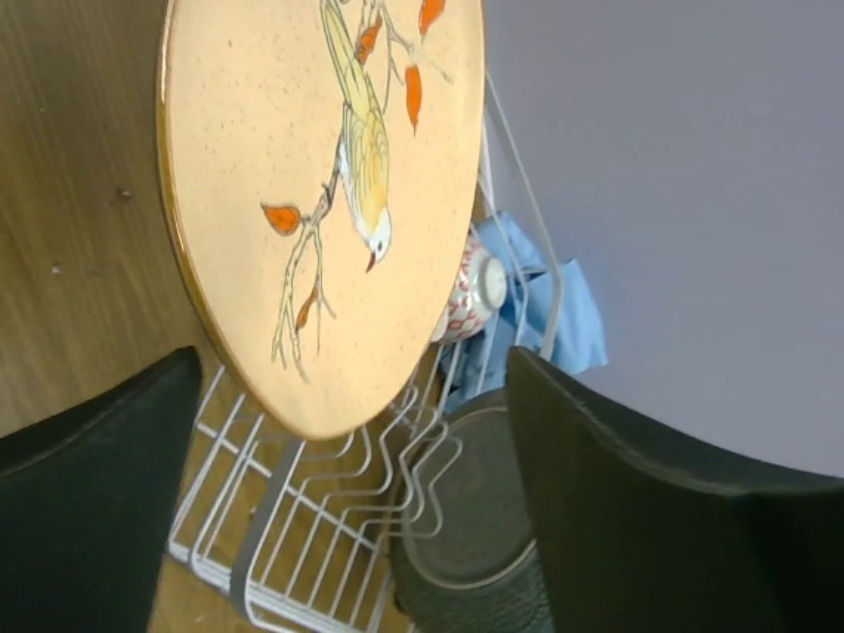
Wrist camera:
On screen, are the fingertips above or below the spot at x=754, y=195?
The fingertips appear below the spot at x=754, y=195 in the photo.
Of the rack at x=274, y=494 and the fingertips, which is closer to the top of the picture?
The fingertips are nearer the top of the picture than the rack at x=274, y=494.
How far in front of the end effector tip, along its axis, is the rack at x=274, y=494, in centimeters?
1.3 centimeters in the pointing direction.
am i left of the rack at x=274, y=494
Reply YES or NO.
NO
